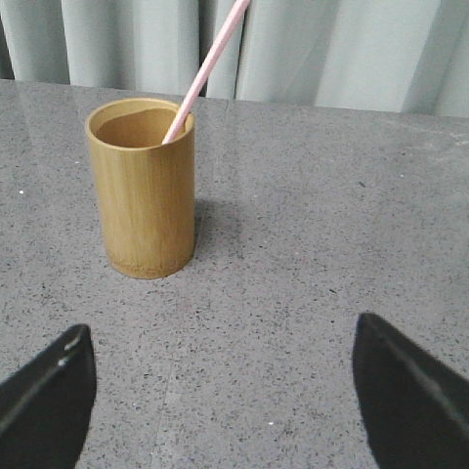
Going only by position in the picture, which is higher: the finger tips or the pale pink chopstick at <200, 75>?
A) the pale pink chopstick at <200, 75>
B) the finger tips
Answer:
A
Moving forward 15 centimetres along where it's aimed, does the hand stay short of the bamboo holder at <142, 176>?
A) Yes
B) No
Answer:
A
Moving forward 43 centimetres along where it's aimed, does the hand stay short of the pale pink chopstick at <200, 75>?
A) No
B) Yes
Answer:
A
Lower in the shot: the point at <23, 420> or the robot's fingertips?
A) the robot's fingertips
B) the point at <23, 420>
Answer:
B
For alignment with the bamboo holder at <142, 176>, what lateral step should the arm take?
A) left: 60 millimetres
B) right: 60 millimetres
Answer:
A
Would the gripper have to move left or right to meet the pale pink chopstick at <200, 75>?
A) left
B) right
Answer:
A
